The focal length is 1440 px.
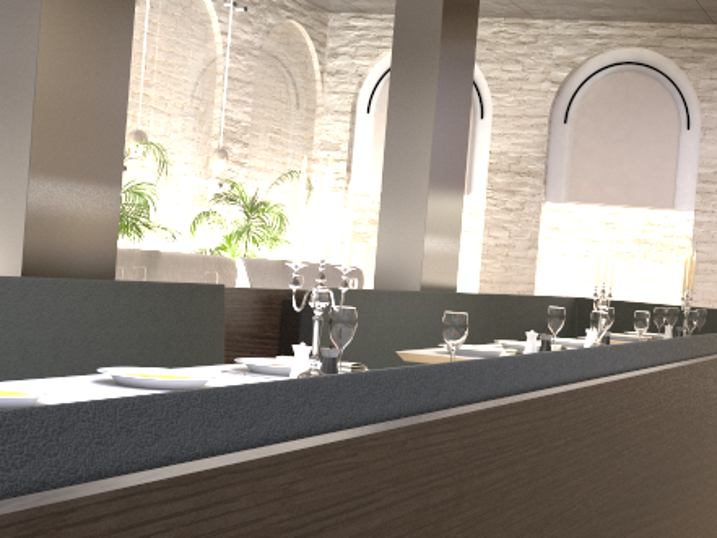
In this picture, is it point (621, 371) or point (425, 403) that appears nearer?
point (425, 403)

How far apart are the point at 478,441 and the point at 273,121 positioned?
1360 centimetres

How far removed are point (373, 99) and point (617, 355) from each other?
13452 millimetres

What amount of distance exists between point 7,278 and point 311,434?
3185 mm

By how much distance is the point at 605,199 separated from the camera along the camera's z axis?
15.0 m

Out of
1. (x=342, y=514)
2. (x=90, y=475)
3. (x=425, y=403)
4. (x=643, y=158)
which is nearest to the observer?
(x=90, y=475)

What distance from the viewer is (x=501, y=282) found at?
1533 cm

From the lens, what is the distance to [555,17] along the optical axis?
15.0 metres

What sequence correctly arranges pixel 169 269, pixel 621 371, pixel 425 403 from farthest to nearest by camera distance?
pixel 169 269 → pixel 621 371 → pixel 425 403

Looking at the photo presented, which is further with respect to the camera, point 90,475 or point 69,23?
point 69,23

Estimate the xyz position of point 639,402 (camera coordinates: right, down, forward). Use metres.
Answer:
(0.45, 0.22, 2.29)

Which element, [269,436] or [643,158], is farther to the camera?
[643,158]

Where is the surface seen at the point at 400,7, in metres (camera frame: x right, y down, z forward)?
(0.27, -1.63, 9.08)

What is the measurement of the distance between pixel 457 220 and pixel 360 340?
2.78 metres

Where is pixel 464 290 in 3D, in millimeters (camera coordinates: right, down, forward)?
(1255, 251, 17061)

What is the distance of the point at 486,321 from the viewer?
8.77m

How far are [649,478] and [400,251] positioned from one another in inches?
261

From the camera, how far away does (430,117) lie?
354 inches

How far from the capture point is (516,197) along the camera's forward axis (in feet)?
50.2

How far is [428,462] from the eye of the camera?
1358mm

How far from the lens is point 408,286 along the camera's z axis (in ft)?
29.6

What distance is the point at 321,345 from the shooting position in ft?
21.3

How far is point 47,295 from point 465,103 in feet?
17.4
